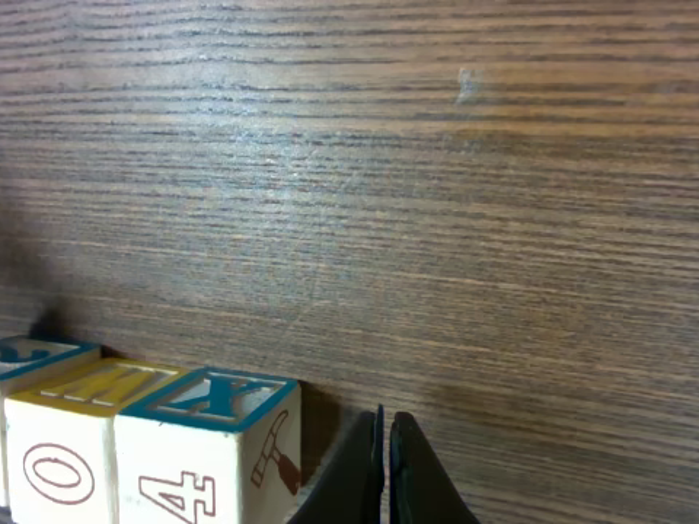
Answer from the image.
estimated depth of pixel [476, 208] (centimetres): 10.0
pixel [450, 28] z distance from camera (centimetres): 9.7
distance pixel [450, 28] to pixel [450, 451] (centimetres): 9.4
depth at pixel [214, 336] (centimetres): 12.5
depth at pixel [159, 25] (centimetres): 11.9
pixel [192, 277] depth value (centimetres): 12.5
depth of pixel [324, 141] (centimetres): 10.9
